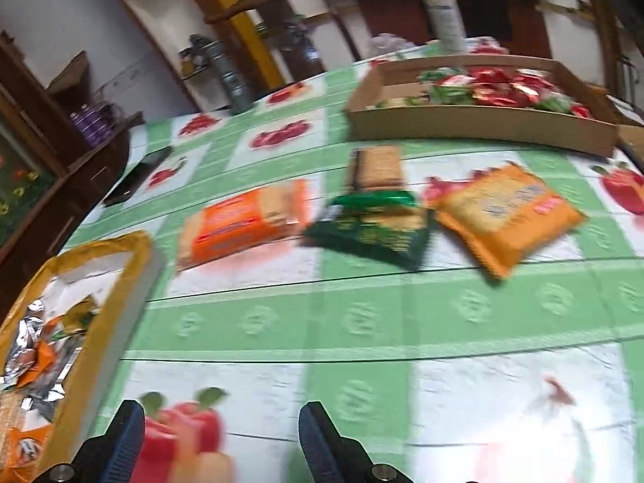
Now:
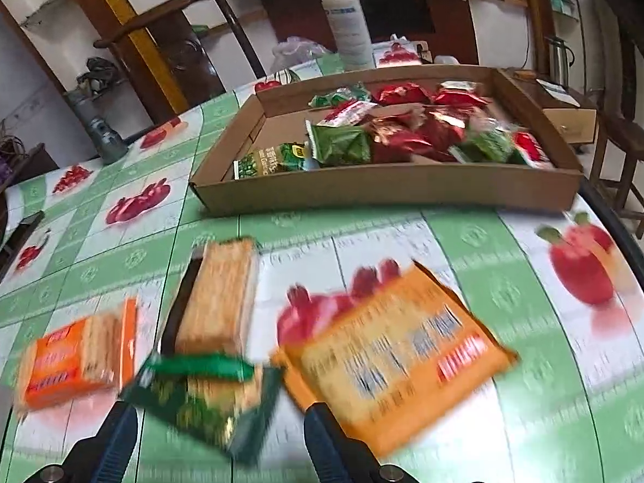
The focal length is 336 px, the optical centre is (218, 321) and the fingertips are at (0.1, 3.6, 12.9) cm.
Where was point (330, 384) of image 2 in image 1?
[472, 213]
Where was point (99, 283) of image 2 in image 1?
[257, 179]
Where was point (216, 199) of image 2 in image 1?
[364, 122]
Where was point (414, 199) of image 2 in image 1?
[506, 137]
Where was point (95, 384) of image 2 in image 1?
[275, 229]
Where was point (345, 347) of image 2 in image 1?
[477, 196]
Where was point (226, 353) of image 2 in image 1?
[401, 192]
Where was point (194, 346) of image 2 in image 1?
[376, 186]
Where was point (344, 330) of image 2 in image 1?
[474, 188]
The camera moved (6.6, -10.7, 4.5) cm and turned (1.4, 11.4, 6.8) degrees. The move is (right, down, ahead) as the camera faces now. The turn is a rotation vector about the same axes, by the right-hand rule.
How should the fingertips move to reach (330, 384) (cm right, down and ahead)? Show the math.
Same point in image 1: (472, 213)
Lens distortion: too large to triangulate
Estimated depth ≈ 14.0 cm
Right of the camera ≈ 4.9 cm
Down from the camera ≈ 2.8 cm
Offset = (right, down, depth) − fingertips = (4.9, 2.8, 14.0) − (0.1, 3.6, 12.9) = (4.8, -0.8, 1.1) cm
Between the fingers? maybe
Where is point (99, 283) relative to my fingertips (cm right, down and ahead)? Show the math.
Same point in image 1: (257, 179)
Lens distortion: too large to triangulate
Estimated depth ≈ 29.1 cm
Right of the camera ≈ -10.8 cm
Down from the camera ≈ -3.4 cm
Offset = (right, down, depth) − fingertips = (-10.8, -3.4, 29.1) − (0.1, 3.6, 12.9) = (-10.9, -7.0, 16.2) cm
Between the fingers? no
